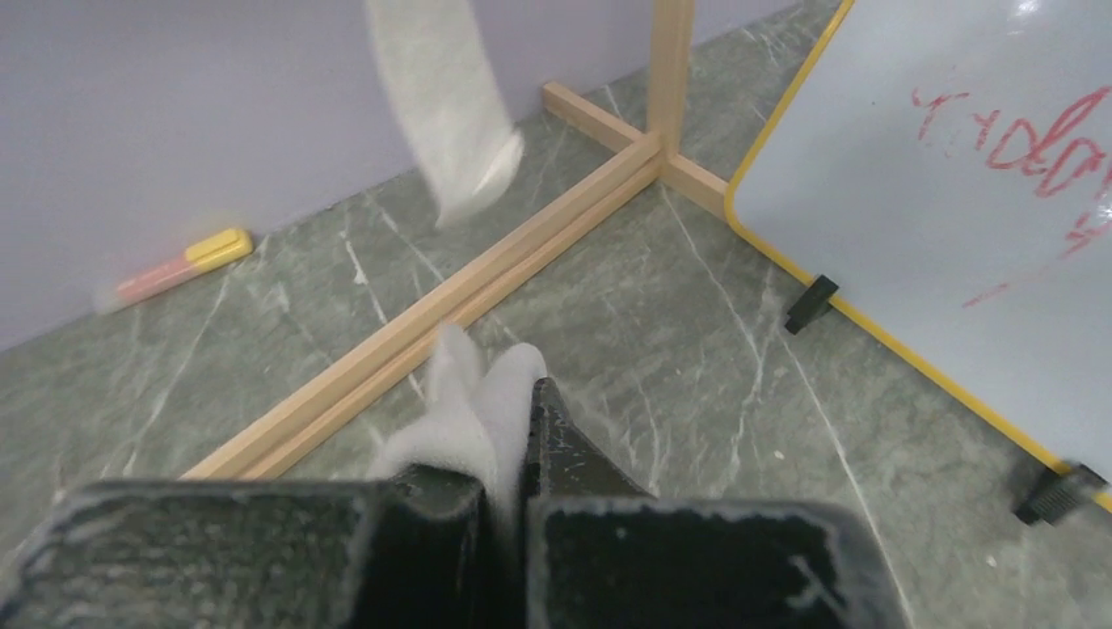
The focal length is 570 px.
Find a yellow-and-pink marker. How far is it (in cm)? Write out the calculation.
Position in the image: (226, 248)
Edges: (94, 306), (250, 236)
Apparent span = √((250 − 94)² + (306 − 236)²) = 171 px
Real span ≈ 12.5 cm
Distance from the camera = focal length × real span ÷ apparent span = 570 × 12.5 ÷ 171 = 41.7 cm
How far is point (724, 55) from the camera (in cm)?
54.2
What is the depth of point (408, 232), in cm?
44.8
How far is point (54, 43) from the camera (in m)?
0.324
